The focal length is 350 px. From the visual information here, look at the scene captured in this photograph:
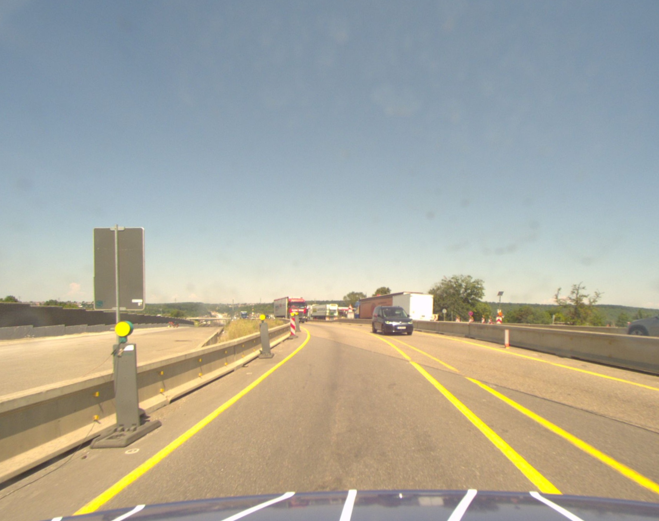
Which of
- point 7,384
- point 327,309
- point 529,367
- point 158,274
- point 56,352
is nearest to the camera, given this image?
point 529,367

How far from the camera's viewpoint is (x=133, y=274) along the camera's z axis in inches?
352

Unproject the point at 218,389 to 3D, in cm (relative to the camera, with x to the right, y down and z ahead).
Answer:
(-242, 285, 761)

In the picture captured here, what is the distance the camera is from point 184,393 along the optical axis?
21.9 ft

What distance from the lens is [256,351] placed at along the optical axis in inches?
483

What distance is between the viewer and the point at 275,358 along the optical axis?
40.5 ft

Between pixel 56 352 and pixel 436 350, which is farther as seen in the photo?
pixel 56 352

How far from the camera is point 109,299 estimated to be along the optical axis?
29.2 feet

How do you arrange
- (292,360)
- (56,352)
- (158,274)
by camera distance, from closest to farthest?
(158,274) → (292,360) → (56,352)

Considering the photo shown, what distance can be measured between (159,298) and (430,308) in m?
24.1

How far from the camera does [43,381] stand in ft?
42.7

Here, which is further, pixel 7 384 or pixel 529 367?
pixel 7 384

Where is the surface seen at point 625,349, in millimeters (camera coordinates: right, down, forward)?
(6996, 2071, 7633)

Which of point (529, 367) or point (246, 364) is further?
point (246, 364)

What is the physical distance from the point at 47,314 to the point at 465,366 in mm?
65149

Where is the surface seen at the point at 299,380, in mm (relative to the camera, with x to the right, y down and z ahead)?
(-690, 2898, 8273)

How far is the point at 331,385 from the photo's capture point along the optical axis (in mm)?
7471

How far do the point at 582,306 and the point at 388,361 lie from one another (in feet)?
219

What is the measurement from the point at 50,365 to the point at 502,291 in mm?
32418

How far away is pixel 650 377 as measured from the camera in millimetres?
6746

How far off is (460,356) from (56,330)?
216 ft

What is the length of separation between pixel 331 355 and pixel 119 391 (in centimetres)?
856

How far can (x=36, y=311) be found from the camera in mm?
52161
